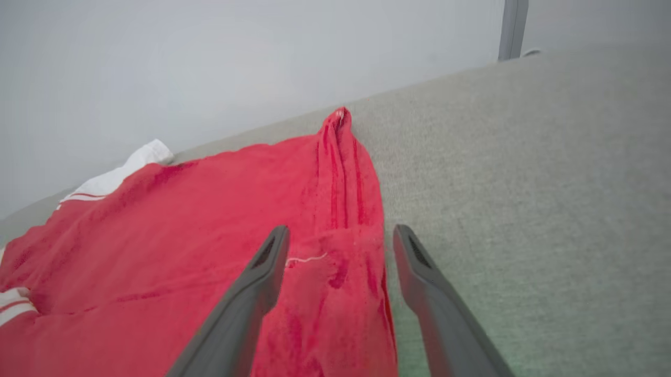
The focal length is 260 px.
1. Tell me how far it is between the grey upright post at column 511, row 28 and the point at column 244, row 223. (Unit: millimetres) Leave out the unit.
497
2. Which has the lower depth value, the point at column 104, row 127 or the point at column 69, row 84?
point at column 69, row 84
3. What distance separates the grey upright post at column 511, row 28 from the camera? (Unit: millimetres) Leave out the unit.
409
4. Check: the point at column 489, row 229 nearer than 330 mm to camera? Answer yes or no.
Yes.
5. Quick one: depth of the point at column 146, row 22? (Unit: millimetres) Leave out the unit.
377
